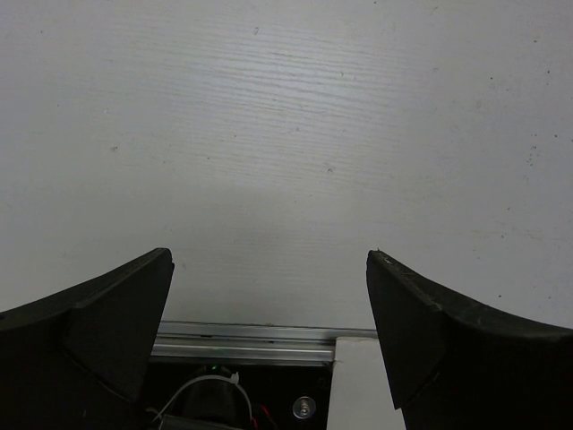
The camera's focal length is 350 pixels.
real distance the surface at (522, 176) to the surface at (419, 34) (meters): 0.15
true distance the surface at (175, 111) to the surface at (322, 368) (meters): 0.24
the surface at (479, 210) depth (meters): 0.31
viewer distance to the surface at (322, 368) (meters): 0.30
